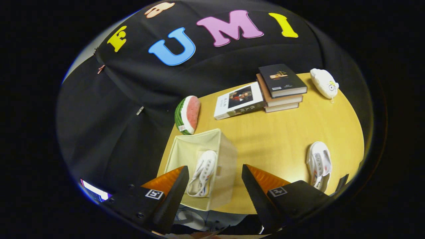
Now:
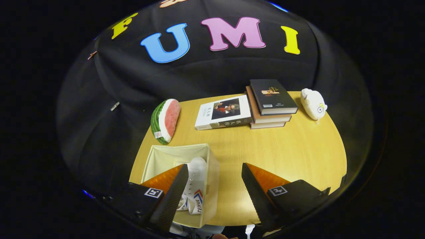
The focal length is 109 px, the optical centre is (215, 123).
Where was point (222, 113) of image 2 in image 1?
[237, 101]
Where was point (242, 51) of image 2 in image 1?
[244, 42]
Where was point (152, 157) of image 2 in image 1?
[175, 146]
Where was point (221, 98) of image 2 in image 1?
[235, 88]
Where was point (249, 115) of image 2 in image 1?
[261, 100]
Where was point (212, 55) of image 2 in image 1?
[218, 51]
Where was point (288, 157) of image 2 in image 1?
[304, 138]
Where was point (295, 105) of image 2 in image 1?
[303, 84]
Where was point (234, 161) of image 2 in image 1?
[251, 145]
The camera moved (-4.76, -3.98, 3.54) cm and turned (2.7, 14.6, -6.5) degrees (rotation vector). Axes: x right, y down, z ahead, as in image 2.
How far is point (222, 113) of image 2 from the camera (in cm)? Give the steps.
Same point in image 1: (237, 101)
Lens distortion: too large to triangulate
Depth ≈ 50.3 cm
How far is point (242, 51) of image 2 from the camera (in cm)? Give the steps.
Same point in image 1: (244, 42)
Lens distortion: too large to triangulate
Depth ≈ 50.7 cm
